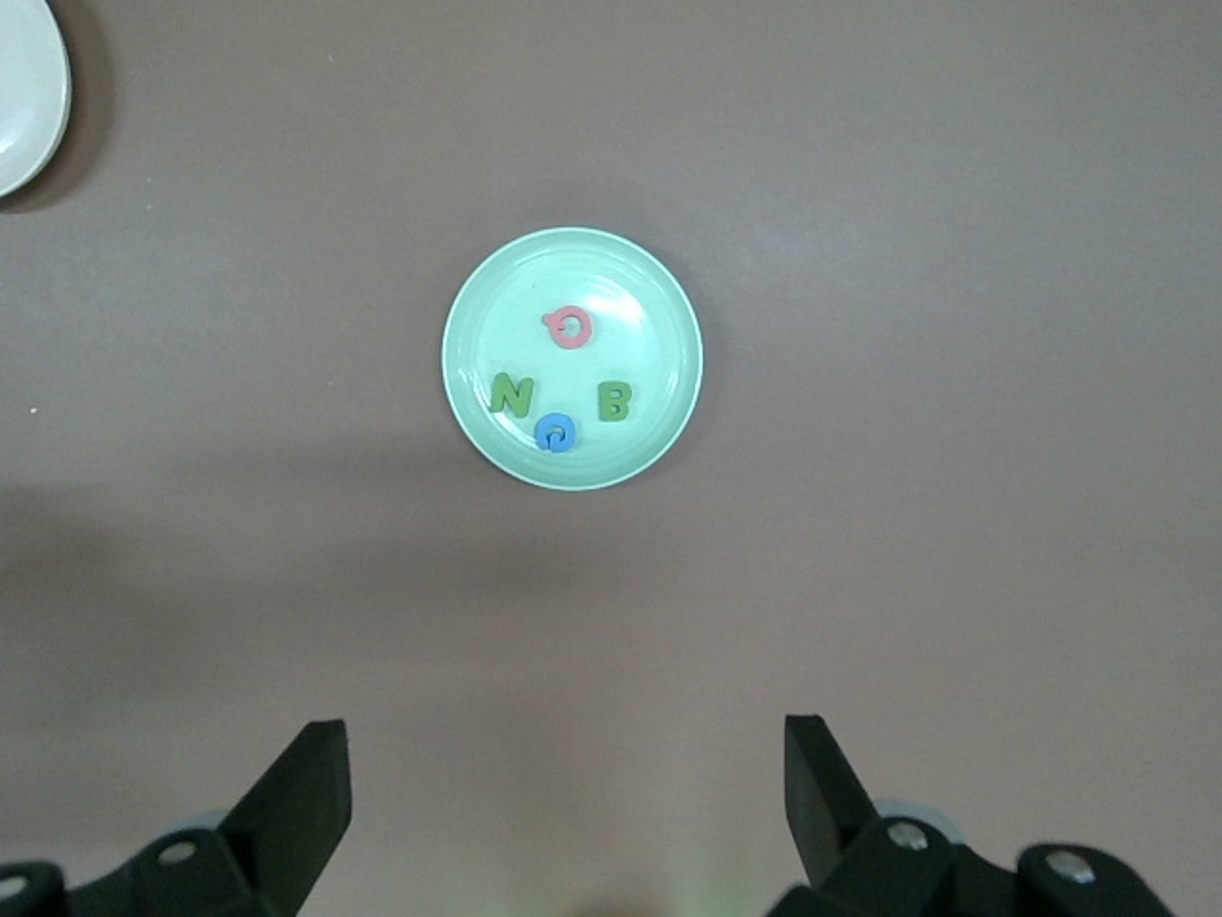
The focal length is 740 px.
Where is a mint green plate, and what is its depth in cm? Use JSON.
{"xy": [569, 344], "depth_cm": 58.0}
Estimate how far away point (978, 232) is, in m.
0.56
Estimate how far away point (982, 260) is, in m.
0.56
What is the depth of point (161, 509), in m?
0.62
